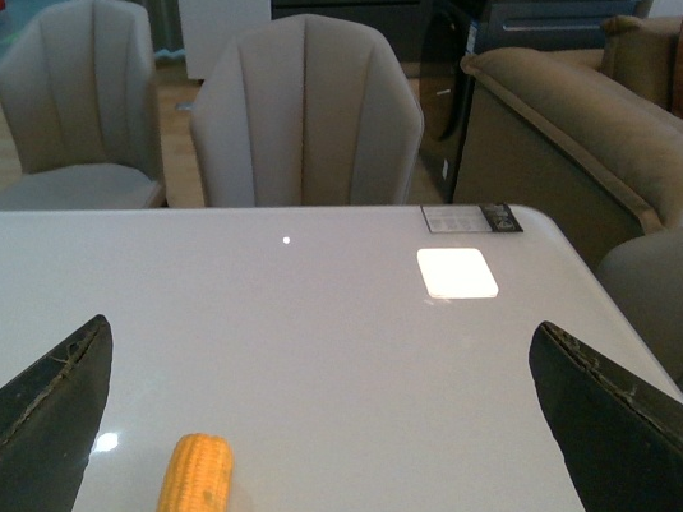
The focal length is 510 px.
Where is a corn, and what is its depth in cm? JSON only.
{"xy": [195, 480], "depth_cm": 36.5}
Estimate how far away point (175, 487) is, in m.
0.363
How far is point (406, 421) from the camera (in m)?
0.482
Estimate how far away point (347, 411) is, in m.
0.491
